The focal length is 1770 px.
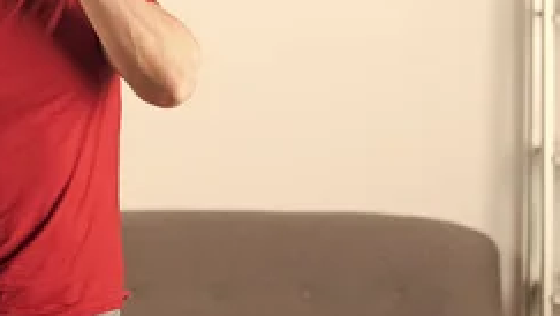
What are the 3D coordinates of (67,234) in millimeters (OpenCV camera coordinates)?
(-270, 98, 2257)

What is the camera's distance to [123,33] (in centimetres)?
224

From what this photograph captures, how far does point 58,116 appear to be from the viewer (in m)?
2.26

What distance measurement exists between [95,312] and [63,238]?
10 centimetres

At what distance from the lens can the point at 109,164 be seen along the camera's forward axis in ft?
7.69

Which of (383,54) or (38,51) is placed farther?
(383,54)

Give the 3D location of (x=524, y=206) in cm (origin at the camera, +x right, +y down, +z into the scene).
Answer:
(65, 13, 485)

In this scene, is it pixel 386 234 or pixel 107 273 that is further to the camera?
pixel 386 234

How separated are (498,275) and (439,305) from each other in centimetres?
20

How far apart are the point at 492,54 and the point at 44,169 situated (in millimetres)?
2708

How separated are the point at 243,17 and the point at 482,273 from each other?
3.00 ft

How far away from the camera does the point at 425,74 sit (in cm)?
479

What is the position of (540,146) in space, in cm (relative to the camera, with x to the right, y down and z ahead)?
(67, -3, 466)

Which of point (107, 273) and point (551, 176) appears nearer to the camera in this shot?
point (107, 273)

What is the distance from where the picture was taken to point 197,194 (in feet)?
15.6

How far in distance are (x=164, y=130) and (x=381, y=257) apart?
0.67 metres

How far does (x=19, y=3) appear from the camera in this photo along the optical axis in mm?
2291

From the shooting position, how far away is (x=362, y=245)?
4.58 meters

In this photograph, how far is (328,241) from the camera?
4.58 meters

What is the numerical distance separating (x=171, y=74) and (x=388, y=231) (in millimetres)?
2362

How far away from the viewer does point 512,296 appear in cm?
488
